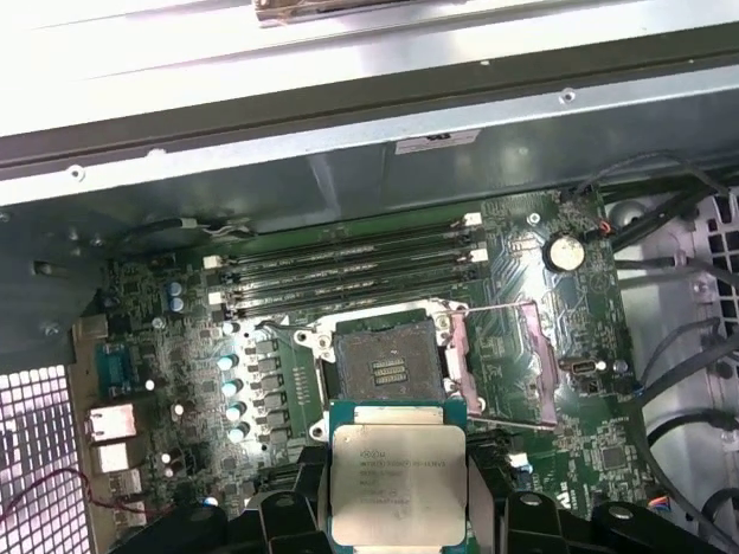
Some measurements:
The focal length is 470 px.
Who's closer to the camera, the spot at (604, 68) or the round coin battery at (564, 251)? The spot at (604, 68)
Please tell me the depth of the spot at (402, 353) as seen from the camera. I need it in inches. About 10.7 inches
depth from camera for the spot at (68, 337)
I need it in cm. About 24.4 centimeters
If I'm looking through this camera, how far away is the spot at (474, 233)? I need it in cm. About 26.6 centimeters
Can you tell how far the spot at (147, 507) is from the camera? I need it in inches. About 10.2 inches
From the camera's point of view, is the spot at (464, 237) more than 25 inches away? No
